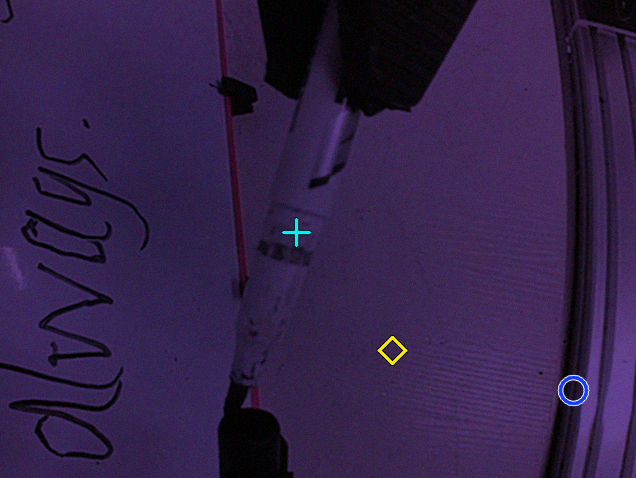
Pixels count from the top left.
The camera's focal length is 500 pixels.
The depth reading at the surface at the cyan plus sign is 7.3 centimetres.
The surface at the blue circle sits 29.3 centimetres from the camera.
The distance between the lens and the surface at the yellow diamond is 31.6 centimetres.
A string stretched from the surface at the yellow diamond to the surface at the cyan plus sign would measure 25.9 centimetres.
